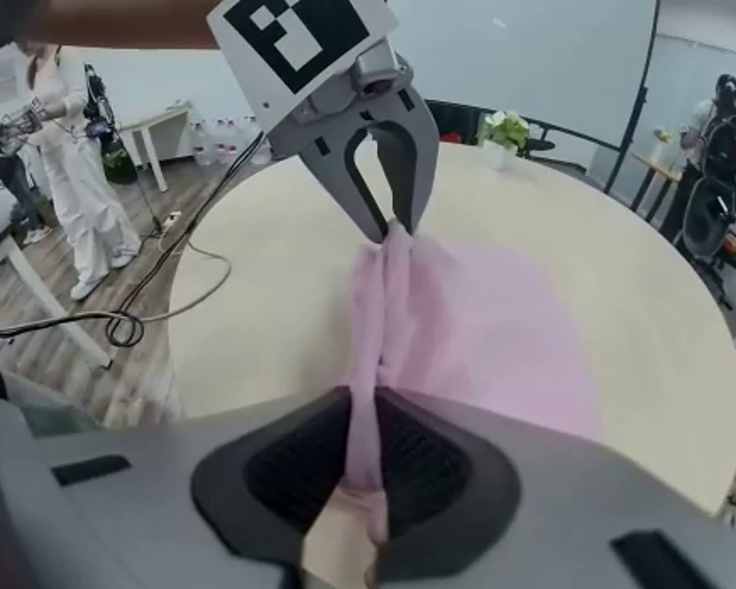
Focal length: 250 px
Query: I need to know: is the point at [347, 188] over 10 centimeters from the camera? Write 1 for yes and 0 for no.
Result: 1
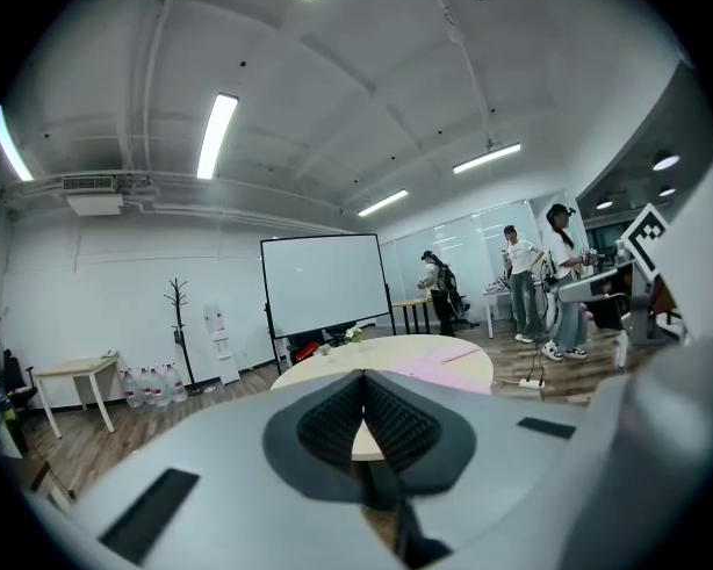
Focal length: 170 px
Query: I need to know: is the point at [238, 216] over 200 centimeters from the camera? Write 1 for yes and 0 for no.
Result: 1
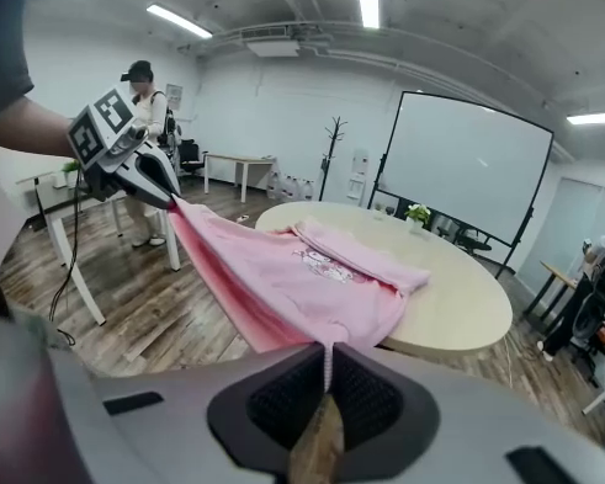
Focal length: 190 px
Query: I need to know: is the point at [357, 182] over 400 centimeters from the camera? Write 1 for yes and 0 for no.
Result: 0
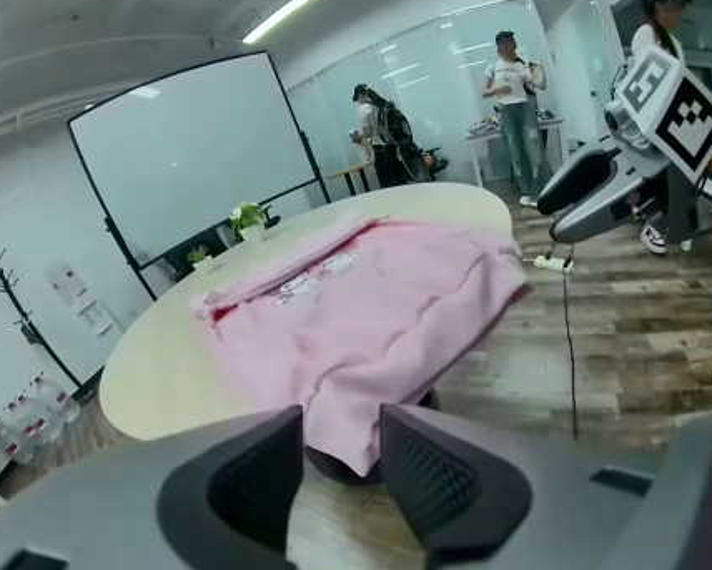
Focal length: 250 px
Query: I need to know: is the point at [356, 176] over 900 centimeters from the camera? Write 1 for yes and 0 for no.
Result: 0
